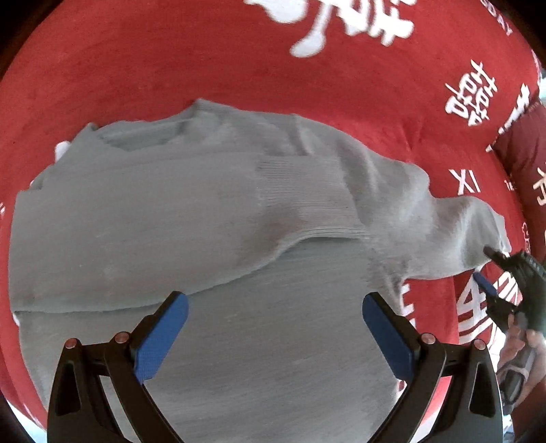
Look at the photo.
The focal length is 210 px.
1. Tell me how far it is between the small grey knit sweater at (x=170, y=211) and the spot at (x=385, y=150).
268 mm
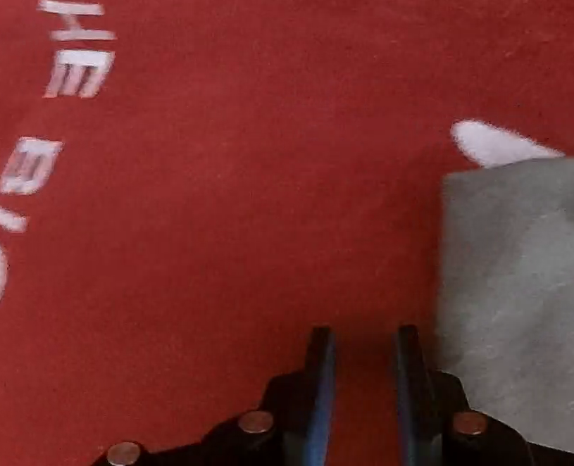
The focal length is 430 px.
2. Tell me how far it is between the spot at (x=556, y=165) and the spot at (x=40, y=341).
209 mm
